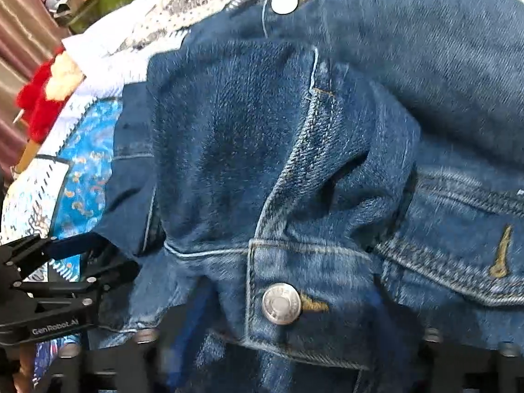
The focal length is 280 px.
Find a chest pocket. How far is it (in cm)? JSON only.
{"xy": [487, 268], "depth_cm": 10.0}
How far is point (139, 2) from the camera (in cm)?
49.1
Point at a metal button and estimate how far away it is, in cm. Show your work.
Location: (280, 301)
Endpoints: (262, 303), (301, 303)
Span in the image = 301 − 262 = 39 px
Real span ≈ 1.6 cm
Distance from the camera = focal length × real span ÷ span in the image = 280 × 1.6 ÷ 39 = 11.5 cm
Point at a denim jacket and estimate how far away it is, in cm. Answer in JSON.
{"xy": [403, 139], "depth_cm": 10.9}
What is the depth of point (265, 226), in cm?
11.1
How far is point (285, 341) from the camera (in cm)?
10.7
